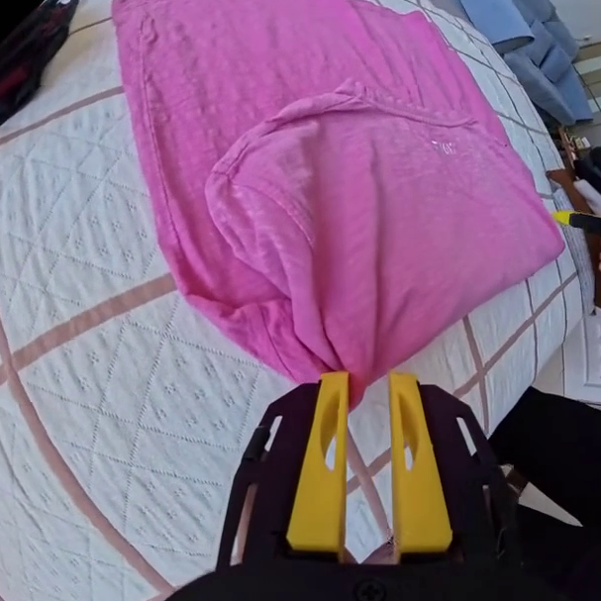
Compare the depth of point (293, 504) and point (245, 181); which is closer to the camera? Looks like point (293, 504).
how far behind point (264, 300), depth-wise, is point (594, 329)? 140.6 cm farther.
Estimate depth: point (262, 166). Around 23.0 cm.
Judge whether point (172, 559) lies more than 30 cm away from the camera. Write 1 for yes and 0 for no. 0
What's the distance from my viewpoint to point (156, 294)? Its depth is about 20.3 cm.
